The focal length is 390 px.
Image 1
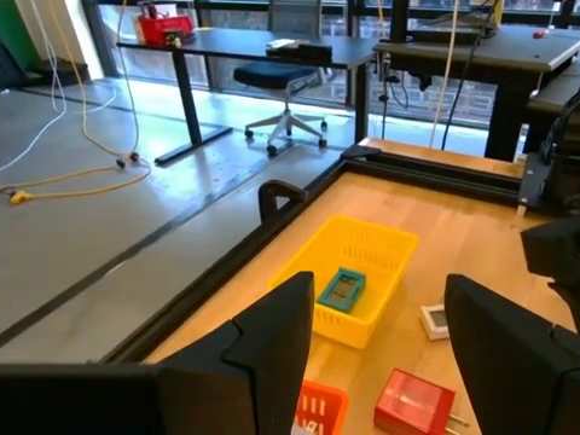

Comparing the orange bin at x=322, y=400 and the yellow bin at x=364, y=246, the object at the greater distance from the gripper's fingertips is the yellow bin.
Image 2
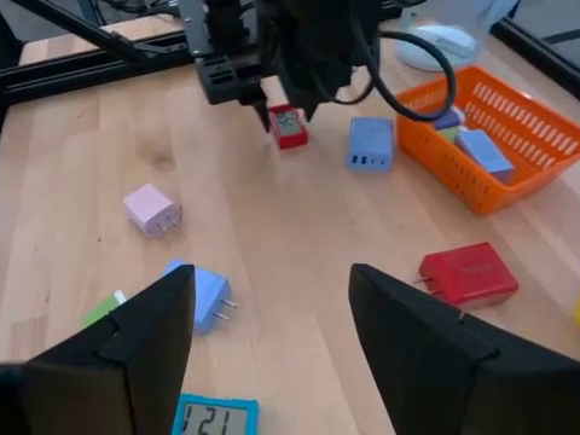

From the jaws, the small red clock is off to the right as seen in the photo.
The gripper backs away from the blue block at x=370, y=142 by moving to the left.
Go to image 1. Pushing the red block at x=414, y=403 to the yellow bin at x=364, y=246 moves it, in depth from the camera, farther
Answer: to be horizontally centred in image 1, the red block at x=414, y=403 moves left.
